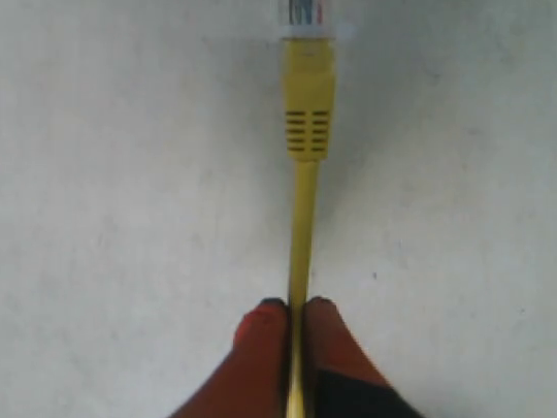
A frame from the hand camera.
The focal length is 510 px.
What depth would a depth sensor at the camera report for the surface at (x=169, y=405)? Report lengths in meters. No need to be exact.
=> 0.16 metres.
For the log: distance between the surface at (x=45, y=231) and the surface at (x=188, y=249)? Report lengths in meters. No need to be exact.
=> 0.04 metres.
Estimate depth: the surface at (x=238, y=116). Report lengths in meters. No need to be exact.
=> 0.15 metres.
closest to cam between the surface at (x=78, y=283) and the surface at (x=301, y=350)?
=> The surface at (x=301, y=350).
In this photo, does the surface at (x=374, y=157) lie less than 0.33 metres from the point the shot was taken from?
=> Yep.
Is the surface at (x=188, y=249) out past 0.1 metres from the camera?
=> Yep.
